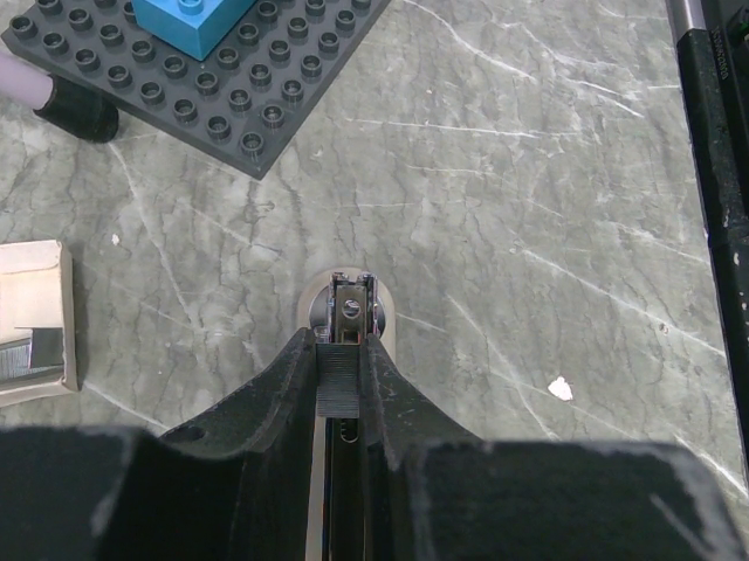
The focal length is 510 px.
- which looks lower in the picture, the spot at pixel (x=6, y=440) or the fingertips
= the spot at pixel (x=6, y=440)
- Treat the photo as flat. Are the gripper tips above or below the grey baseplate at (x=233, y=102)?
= below
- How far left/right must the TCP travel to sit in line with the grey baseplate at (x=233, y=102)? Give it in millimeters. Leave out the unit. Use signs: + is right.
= -48
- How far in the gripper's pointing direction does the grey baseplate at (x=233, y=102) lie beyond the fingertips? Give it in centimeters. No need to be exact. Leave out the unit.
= 11
